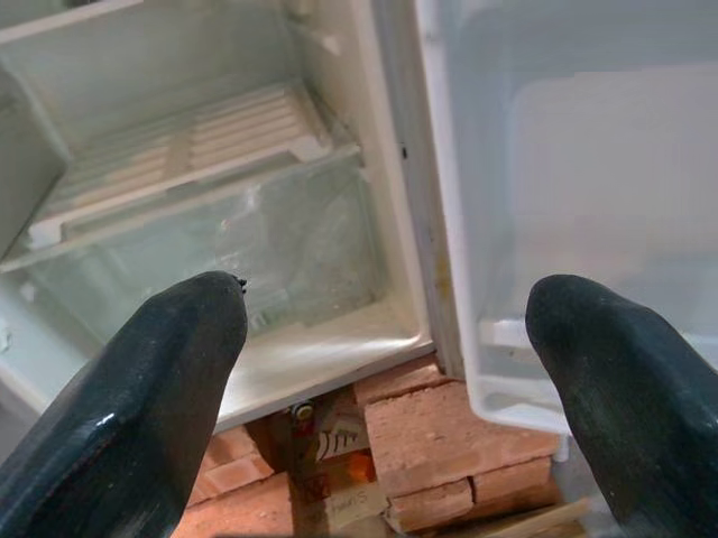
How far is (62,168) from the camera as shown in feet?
1.911

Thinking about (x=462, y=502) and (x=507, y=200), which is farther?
(x=462, y=502)

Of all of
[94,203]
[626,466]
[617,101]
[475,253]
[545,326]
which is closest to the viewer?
[626,466]

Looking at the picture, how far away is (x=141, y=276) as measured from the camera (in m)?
0.506

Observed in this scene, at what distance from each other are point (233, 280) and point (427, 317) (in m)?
0.442

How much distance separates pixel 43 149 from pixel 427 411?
0.586 metres

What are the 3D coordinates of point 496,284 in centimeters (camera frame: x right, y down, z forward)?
(9.7, 1.2, 33.2)

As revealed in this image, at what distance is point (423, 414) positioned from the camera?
1.777ft

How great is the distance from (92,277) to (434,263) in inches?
14.15

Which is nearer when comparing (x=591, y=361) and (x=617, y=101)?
(x=591, y=361)

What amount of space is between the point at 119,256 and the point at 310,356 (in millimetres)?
245

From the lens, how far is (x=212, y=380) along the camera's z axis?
0.083 metres

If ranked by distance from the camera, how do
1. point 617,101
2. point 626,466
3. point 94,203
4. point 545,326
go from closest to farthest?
point 626,466, point 545,326, point 617,101, point 94,203

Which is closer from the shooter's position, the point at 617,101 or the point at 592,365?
the point at 592,365

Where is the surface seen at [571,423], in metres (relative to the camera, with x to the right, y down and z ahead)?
(0.040, 0.030, 0.088)

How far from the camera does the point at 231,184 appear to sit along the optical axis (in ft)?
1.530

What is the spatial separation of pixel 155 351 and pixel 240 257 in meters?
0.477

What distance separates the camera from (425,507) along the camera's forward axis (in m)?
0.540

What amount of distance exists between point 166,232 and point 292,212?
0.436 ft

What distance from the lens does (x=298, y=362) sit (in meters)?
0.570

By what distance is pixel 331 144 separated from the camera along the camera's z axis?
1.538 feet

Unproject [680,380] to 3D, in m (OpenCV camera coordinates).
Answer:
(0.042, 0.015, 0.061)

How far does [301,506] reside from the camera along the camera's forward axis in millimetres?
645
